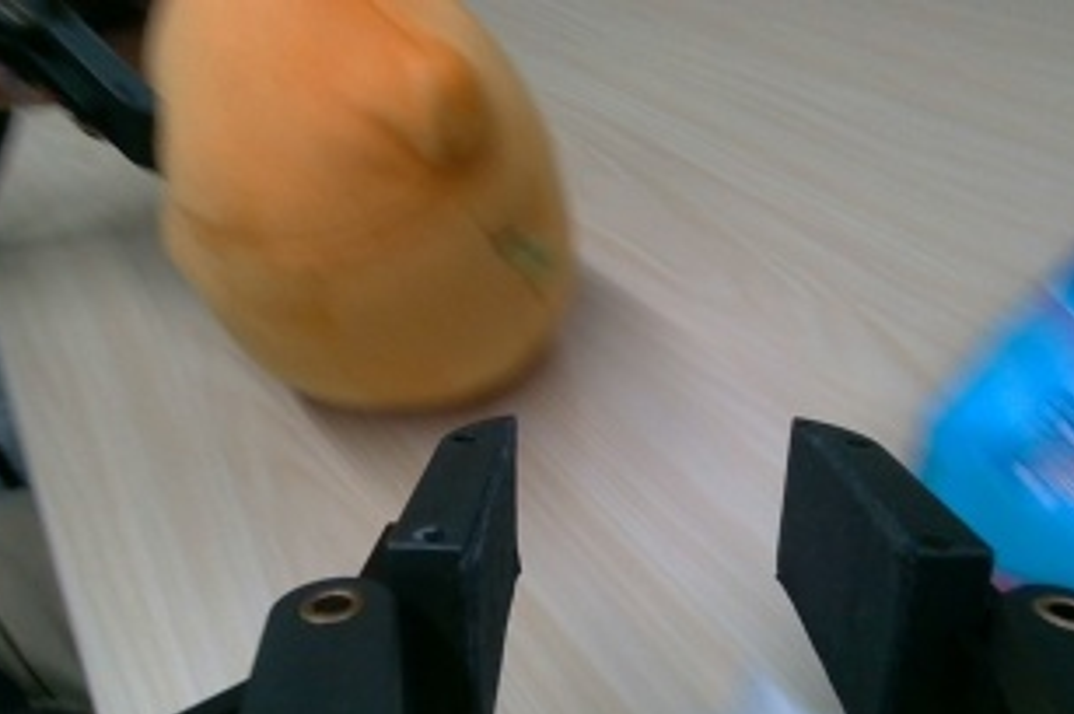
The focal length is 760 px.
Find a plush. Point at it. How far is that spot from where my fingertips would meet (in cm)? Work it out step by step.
Where the fingertips would meet: at (636, 464), depth ≈ 11.2 cm
Plush: at (362, 211), depth ≈ 18.6 cm
Ahead = object depth - fingertip depth = 18.6 - 11.2 = 7.4 cm
Right of the fingertips ≈ -6.1 cm
Down from the fingertips ≈ -5.8 cm
Straight-line distance = √(ahead² + right² + down²) = √(7.4² + (-6.1)² + (-5.8)²) = 11.2 cm
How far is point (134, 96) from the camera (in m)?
0.203
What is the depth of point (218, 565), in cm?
21.9
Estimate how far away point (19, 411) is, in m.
0.278
